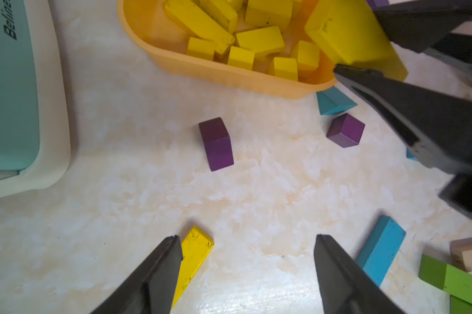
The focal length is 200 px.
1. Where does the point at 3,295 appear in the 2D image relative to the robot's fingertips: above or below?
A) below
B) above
A
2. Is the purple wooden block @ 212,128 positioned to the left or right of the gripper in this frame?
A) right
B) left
B
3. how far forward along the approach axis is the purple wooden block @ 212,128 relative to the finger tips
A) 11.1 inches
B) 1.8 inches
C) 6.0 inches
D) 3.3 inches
C
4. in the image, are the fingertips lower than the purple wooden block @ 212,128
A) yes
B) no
A
